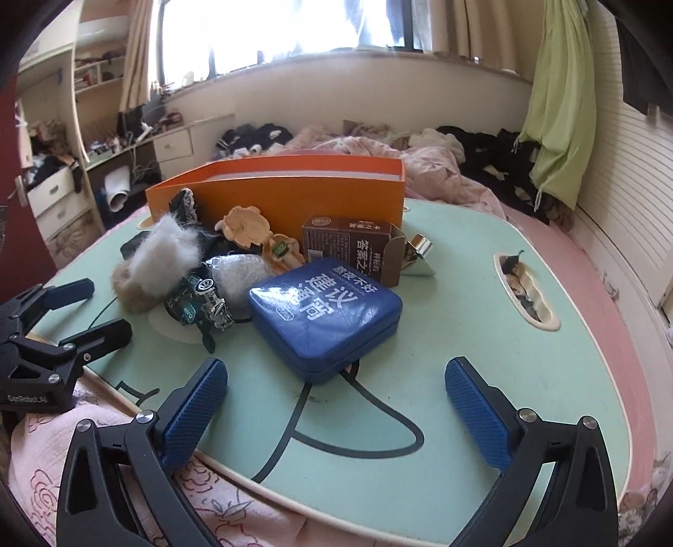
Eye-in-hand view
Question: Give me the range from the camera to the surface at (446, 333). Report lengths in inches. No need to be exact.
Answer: 5 in

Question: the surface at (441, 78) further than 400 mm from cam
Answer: yes

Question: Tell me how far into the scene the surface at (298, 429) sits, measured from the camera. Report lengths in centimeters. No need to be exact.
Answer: 9 cm

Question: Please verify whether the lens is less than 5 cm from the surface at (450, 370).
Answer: no

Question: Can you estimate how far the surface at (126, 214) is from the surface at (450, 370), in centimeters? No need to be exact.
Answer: 192 cm

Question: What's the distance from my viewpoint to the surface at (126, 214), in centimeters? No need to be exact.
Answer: 125 cm

